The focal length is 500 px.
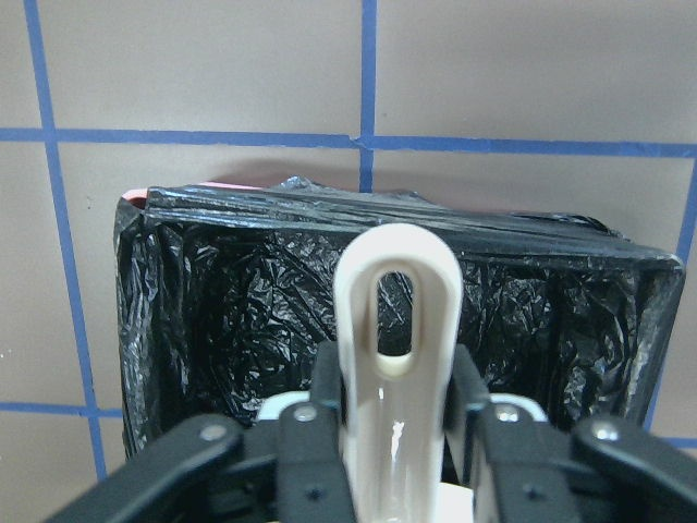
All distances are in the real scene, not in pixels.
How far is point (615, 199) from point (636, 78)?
3.46 inches

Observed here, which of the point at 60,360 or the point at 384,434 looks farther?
the point at 60,360

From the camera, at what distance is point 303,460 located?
0.09 metres

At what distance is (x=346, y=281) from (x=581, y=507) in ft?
0.23

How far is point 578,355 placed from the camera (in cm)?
34.6

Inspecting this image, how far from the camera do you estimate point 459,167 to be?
1.276ft

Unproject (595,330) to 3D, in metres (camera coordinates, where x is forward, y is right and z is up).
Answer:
(0.334, 0.160, -0.047)

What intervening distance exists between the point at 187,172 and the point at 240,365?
159mm

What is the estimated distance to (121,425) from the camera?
47.9 centimetres

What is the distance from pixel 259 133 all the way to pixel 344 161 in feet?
0.23

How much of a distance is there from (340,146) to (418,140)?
0.198 ft

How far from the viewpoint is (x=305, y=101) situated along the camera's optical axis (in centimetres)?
37.7

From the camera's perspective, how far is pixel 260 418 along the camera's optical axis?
11.5 cm

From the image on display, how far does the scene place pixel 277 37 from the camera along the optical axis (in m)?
0.36

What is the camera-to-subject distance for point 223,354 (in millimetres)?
390

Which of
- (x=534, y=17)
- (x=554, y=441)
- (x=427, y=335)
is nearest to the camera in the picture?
(x=554, y=441)

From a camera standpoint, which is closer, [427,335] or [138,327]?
[427,335]

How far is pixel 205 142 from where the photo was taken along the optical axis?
0.40 metres

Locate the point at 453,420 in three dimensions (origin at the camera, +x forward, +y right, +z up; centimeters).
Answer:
(13.1, 2.6, -4.2)

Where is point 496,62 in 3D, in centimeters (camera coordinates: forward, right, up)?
(36.3, 10.3, 14.3)

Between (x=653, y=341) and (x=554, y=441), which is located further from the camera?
(x=653, y=341)

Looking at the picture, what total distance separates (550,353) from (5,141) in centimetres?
45.9

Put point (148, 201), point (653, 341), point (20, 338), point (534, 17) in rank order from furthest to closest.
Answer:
point (20, 338) → point (534, 17) → point (653, 341) → point (148, 201)
